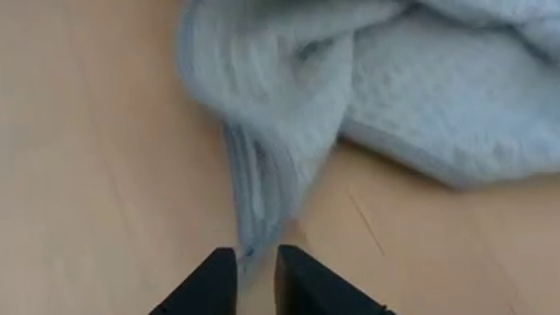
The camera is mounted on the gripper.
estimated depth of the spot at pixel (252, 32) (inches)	5.9
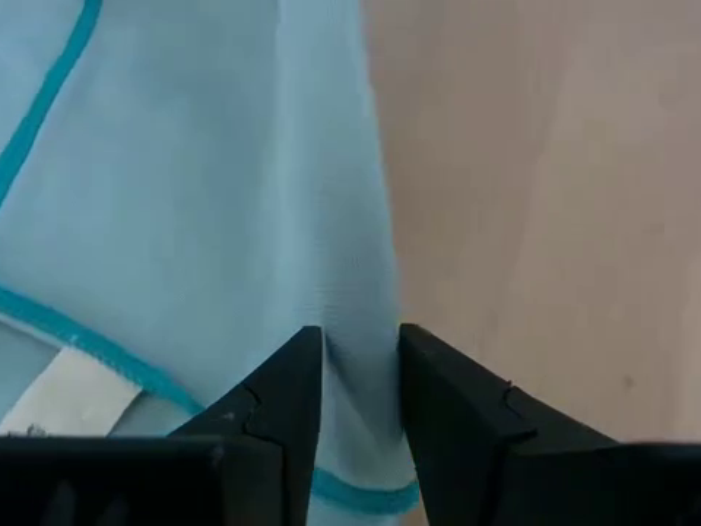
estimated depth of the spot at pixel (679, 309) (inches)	5.3
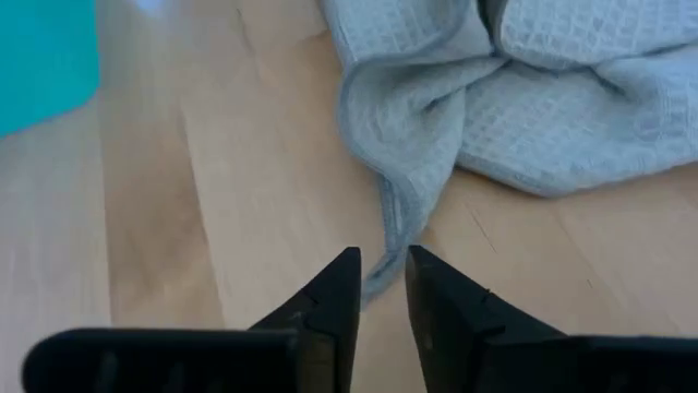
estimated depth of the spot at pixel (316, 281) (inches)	3.1
